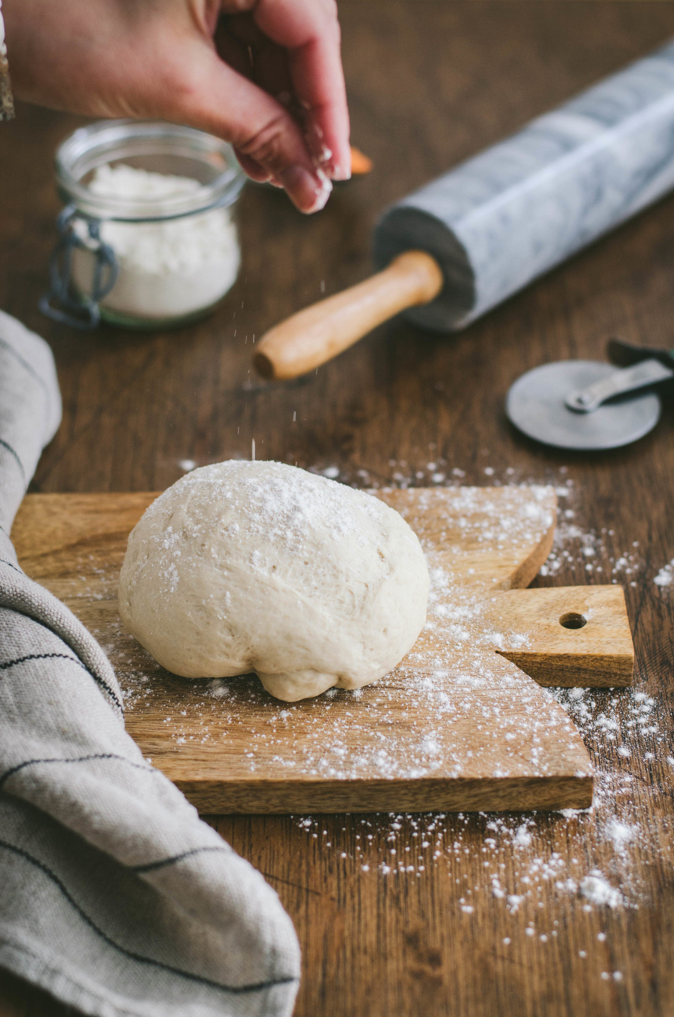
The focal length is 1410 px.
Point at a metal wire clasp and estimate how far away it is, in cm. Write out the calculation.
Pixel: (63, 267)
Opposite edges: (73, 327), (82, 213)
Apparent size = √((82 - 73)² + (327 - 213)²) = 114 px
Real size ≈ 6.6 cm
Depth = focal length · real size / apparent size = 1410 · 6.6 / 114 = 81.6 cm
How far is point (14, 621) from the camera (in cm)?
58.9
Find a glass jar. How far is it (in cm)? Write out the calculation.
Pixel: (144, 226)
Opposite edges: (111, 321), (176, 126)
Apparent size = √((176 - 111)² + (321 - 126)²) = 206 px
Real size ≈ 11.6 cm
Depth = focal length · real size / apparent size = 1410 · 11.6 / 206 = 79.4 cm
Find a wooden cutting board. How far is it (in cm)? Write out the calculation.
Pixel: (399, 716)
Opposite edges: (22, 563), (628, 680)
Apparent size = √((628 - 22)² + (680 - 563)²) = 617 px
Real size ≈ 26.8 cm
Depth = focal length · real size / apparent size = 1410 · 26.8 / 617 = 61.2 cm
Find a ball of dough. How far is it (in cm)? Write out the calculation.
Pixel: (272, 579)
Opposite edges: (125, 560), (425, 597)
Apparent size = √((425 - 125)² + (597 - 560)²) = 302 px
Real size ≈ 12.8 cm
Depth = focal length · real size / apparent size = 1410 · 12.8 / 302 = 59.8 cm
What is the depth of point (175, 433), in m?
0.765
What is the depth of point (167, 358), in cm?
81.0
